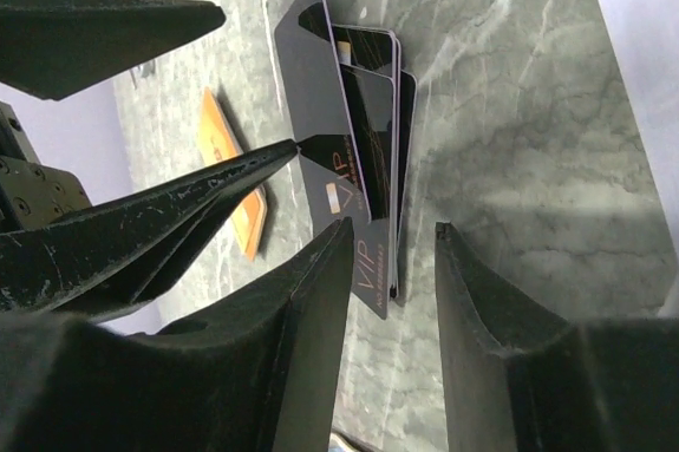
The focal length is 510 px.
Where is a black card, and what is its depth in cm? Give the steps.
Position in the image: (304, 34)
Edges: (288, 9), (374, 310)
Apparent span = √((374 − 288)² + (310 − 9)²) = 313 px
Actual span ≈ 12.2 cm
Depth = focal length × actual span / apparent span = 510 × 12.2 / 313 = 19.9 cm
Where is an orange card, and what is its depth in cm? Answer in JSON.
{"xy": [220, 145], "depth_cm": 29.3}
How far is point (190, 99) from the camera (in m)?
0.352
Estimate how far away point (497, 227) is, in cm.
13.6
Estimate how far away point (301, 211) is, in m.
0.236
